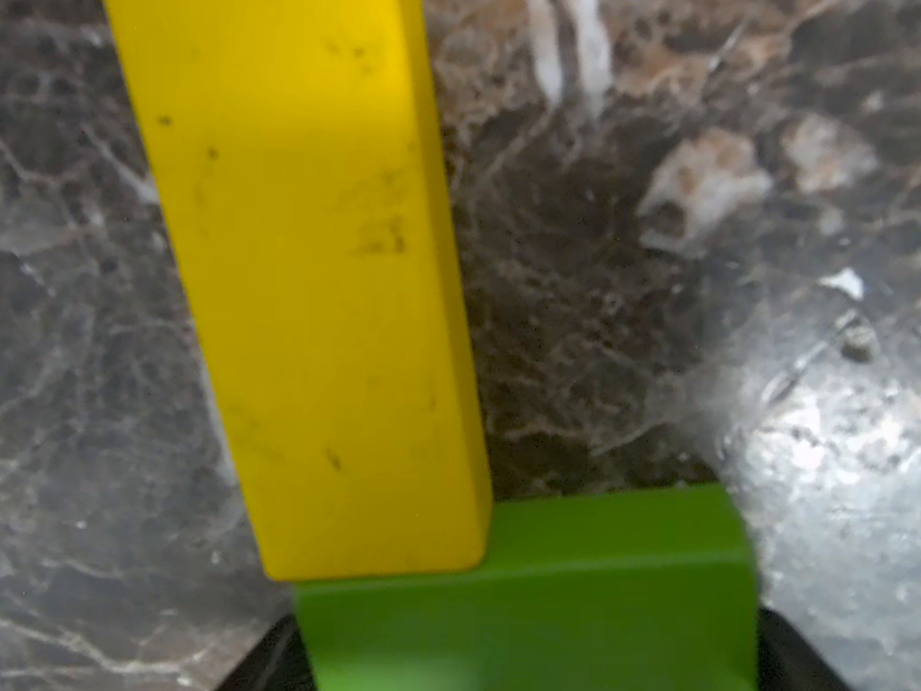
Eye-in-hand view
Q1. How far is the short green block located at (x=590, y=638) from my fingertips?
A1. Around 2.1cm to the short green block located at (x=590, y=638).

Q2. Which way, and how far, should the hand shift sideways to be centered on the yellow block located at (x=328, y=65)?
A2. It's 1.9cm left.

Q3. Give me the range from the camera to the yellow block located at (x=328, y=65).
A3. Roughly 5.9cm from the viewpoint.

